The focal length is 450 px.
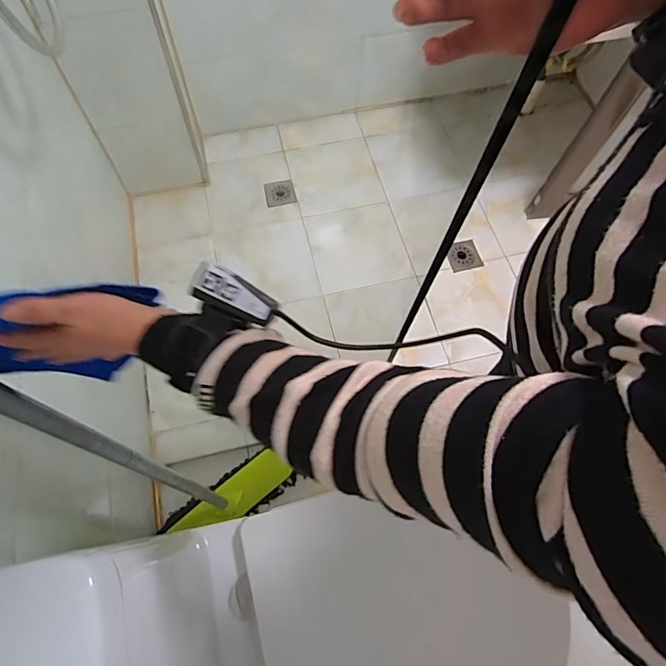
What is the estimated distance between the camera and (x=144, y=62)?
3.797 ft

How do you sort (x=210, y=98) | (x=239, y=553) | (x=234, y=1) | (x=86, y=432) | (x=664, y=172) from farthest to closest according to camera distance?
(x=210, y=98) > (x=234, y=1) > (x=239, y=553) > (x=86, y=432) > (x=664, y=172)

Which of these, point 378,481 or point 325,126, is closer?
point 378,481

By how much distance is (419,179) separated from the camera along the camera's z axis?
1.604 m

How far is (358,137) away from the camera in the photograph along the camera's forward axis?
1.649 metres

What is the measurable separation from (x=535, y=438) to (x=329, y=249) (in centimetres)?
133.3

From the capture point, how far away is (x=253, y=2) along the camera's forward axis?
4.103 ft

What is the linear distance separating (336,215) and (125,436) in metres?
0.955

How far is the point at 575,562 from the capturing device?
16.4cm

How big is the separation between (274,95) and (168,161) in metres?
0.449

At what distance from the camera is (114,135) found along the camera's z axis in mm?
1252

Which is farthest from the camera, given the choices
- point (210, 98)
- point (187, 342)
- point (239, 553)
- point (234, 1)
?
point (210, 98)

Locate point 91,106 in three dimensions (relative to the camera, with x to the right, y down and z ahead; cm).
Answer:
(-66.0, -61.9, 115.4)

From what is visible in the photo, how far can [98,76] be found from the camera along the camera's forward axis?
1109 millimetres

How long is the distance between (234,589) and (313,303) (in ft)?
2.709

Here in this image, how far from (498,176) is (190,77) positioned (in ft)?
3.480

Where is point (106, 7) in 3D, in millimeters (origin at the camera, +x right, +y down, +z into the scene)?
(-526, -754, 975)

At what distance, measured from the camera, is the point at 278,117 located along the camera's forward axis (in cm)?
163.3

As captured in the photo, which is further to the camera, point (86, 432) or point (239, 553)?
point (239, 553)

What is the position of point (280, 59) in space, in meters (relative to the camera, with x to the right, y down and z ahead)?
(-0.179, -0.907, 1.434)

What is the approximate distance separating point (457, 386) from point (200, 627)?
66.6 cm

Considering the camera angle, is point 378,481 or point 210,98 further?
point 210,98

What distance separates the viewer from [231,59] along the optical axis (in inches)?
53.99
